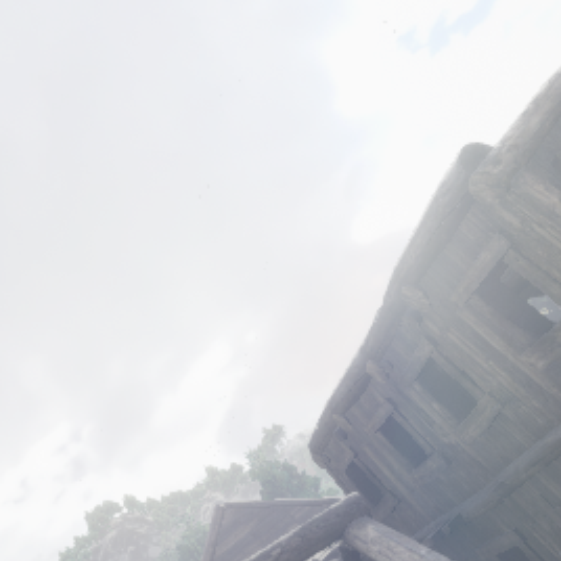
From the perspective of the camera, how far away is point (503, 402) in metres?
9.74

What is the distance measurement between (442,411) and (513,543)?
238 cm

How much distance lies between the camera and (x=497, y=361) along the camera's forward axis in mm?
9465

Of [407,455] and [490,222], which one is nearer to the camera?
[490,222]

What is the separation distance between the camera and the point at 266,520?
2342 centimetres

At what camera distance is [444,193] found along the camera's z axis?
869cm

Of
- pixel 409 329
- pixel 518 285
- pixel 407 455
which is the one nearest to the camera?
pixel 409 329

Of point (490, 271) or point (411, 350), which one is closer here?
point (490, 271)

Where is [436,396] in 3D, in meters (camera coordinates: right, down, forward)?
(2.29, 1.86, 10.83)

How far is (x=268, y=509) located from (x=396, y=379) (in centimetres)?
1403

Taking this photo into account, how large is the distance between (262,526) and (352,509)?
1494 cm

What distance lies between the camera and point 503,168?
805 cm

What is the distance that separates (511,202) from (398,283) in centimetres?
232

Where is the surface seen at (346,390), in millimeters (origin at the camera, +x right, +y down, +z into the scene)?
(1132, 2112, 12770)

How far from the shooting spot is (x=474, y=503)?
11263mm

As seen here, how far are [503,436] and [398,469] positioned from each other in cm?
317

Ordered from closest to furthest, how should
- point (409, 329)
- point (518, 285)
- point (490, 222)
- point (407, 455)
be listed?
point (490, 222)
point (409, 329)
point (407, 455)
point (518, 285)

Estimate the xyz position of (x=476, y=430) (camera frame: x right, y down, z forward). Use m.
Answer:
(2.76, 2.27, 10.39)

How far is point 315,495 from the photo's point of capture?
39.5 m

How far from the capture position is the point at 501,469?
10558 millimetres

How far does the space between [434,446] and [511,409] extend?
7.24 feet

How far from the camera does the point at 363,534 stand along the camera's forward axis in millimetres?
9020
